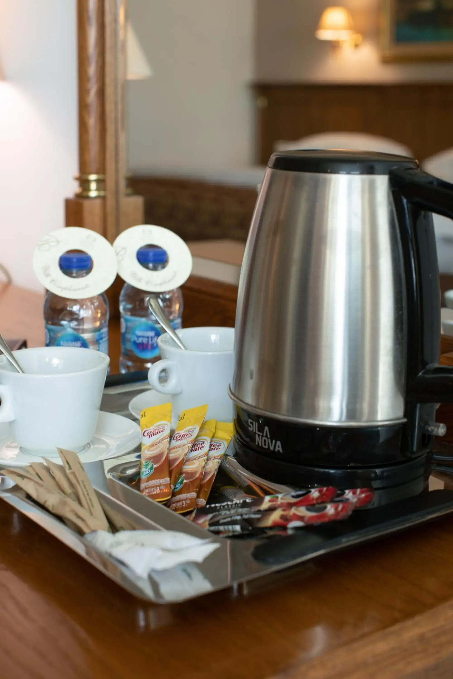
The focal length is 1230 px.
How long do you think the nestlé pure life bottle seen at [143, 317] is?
5.7 in

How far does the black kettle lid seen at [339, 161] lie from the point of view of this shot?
36.8 in

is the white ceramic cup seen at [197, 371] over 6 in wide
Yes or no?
no

